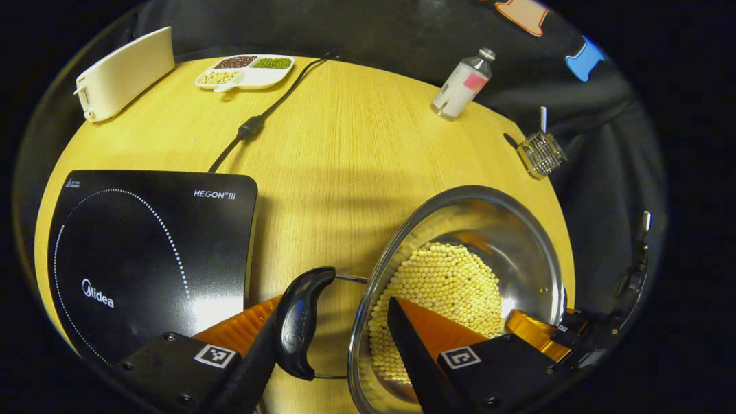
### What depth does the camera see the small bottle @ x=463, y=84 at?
292 mm

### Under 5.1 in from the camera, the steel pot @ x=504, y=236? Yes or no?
no

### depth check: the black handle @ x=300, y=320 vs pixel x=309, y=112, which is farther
pixel x=309, y=112

